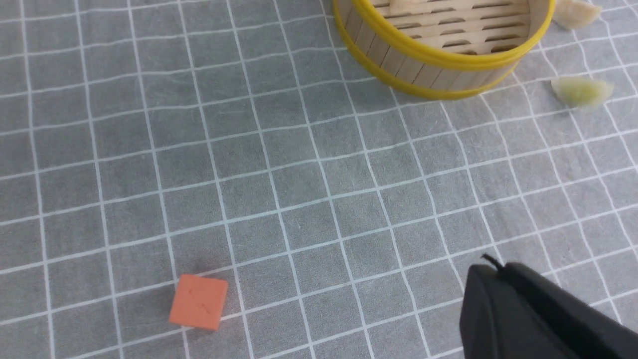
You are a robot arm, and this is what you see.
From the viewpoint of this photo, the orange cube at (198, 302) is 0.342m away.
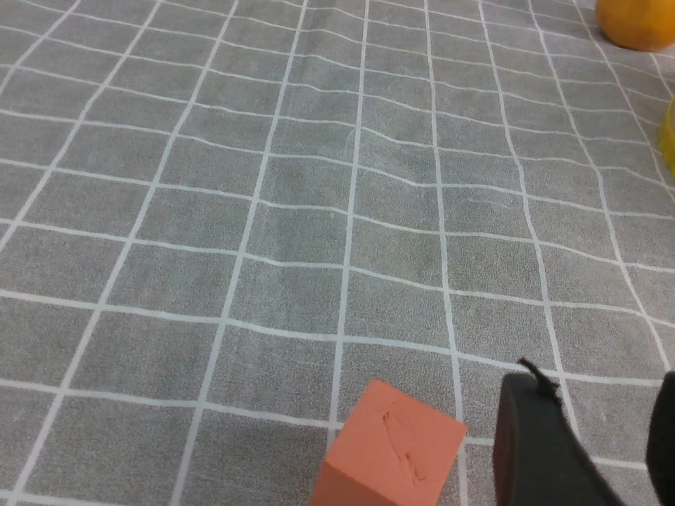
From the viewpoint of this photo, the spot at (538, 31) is 0.540m away.
